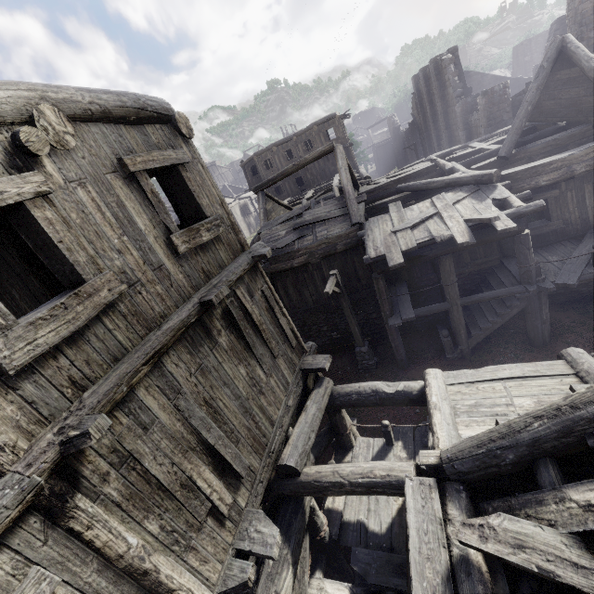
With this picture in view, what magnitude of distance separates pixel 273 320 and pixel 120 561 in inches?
164

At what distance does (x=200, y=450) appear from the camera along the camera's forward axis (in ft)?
12.7

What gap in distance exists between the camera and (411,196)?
44.1ft

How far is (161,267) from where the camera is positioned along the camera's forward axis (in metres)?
4.07

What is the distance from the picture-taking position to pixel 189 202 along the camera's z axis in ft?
16.4

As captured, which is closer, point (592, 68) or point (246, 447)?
point (246, 447)

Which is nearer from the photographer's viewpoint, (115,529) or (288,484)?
(115,529)

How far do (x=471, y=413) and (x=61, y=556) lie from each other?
5.22 metres

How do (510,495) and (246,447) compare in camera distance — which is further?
(246,447)

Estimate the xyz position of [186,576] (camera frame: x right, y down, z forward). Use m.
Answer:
(-1.22, 3.09, 3.28)

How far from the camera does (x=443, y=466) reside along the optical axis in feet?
12.1

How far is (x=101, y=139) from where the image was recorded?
12.2 feet

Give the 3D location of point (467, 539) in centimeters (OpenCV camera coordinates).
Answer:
(164, 234, 287)

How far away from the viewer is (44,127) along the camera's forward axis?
3107mm

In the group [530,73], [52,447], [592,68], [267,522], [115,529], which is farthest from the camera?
[530,73]

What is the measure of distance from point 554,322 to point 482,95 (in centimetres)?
1469

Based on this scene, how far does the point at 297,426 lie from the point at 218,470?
1669 mm

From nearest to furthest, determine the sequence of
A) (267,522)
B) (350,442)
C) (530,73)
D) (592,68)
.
(267,522), (350,442), (592,68), (530,73)

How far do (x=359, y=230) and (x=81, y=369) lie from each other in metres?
10.9

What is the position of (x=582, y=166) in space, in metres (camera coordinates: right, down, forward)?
(9.41, -4.30, 9.79)

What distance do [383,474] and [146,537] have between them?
2913mm

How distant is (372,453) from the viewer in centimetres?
776

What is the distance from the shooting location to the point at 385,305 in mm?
11070
